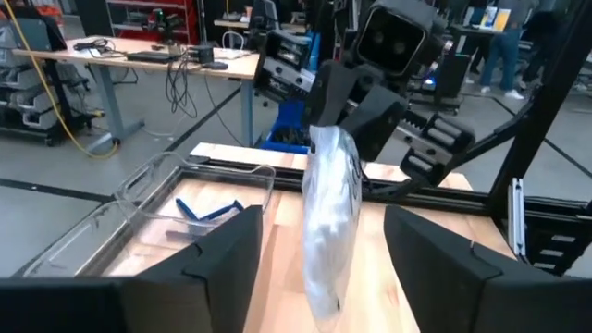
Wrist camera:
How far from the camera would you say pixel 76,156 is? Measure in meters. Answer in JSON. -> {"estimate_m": 2.3}
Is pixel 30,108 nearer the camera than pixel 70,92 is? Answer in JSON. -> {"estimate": true}
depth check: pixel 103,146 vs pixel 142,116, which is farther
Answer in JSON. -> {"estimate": "pixel 142,116"}
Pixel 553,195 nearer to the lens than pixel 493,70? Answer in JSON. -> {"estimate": true}
